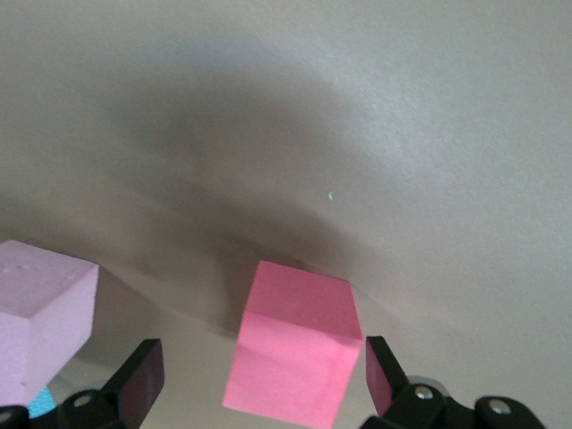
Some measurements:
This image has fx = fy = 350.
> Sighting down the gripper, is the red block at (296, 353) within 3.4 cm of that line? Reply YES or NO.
YES
